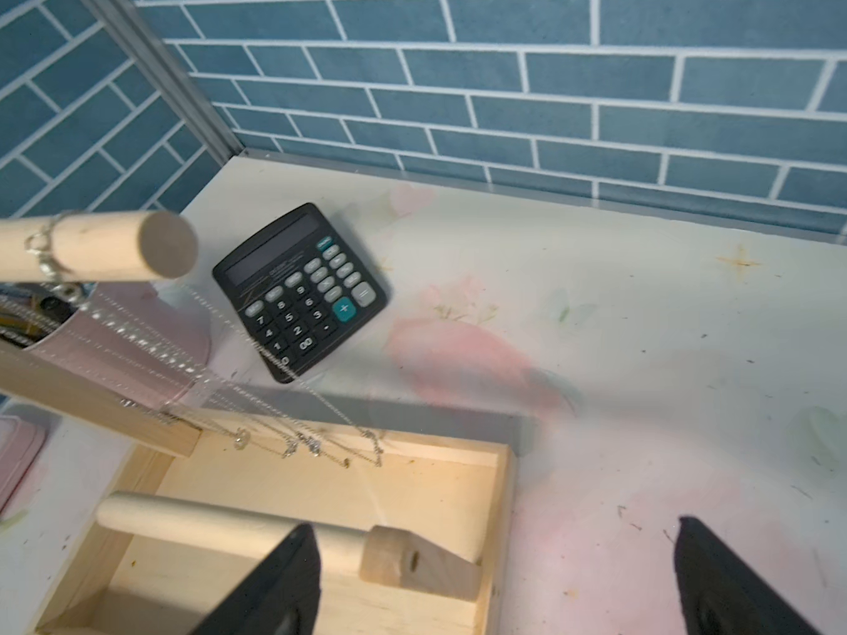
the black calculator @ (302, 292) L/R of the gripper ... Left.
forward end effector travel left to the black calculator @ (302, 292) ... 30.1 centimeters.
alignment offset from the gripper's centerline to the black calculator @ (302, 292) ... Left: 18.0 centimeters, down: 8.9 centimeters.
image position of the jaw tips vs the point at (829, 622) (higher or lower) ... Higher.
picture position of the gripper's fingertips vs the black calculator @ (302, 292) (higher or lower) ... Lower.
